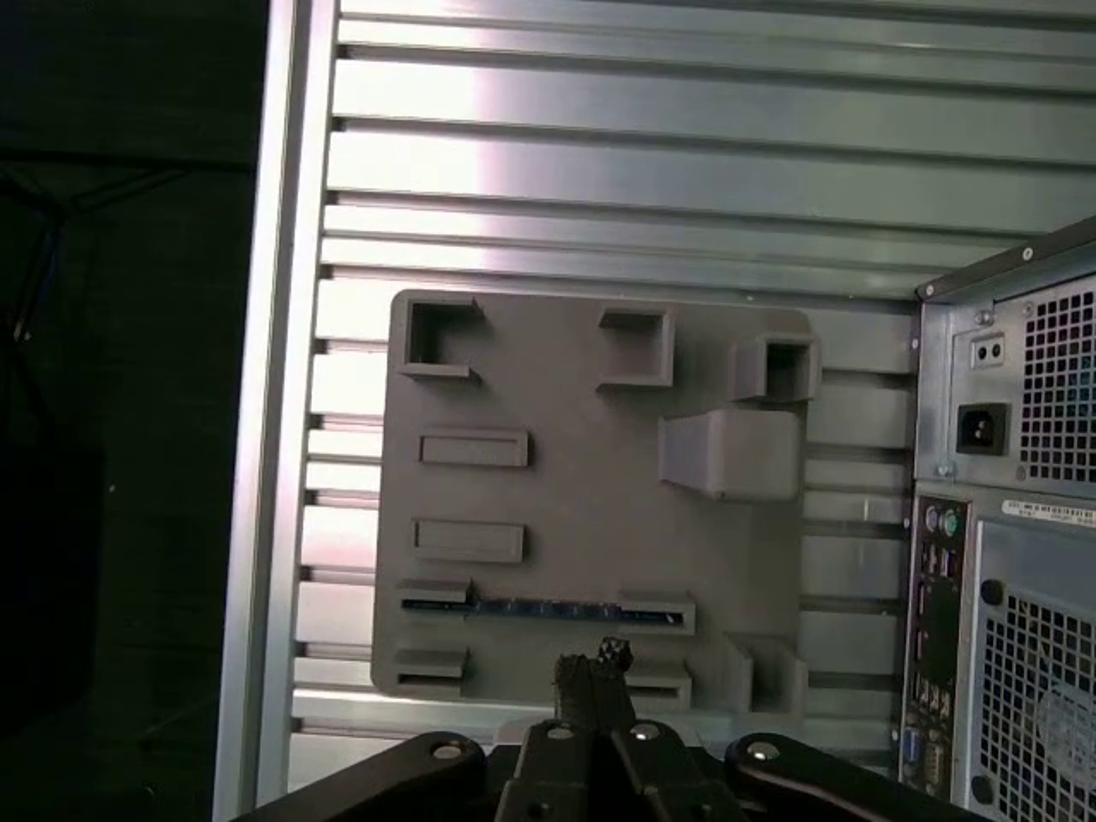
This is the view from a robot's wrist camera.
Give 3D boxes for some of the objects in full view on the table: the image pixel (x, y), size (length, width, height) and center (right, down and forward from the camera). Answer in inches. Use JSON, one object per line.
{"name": "gray plastic board", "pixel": [560, 475], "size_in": [8.5, 8.0, 5.7], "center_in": [0.9, 1.7, 11.1]}

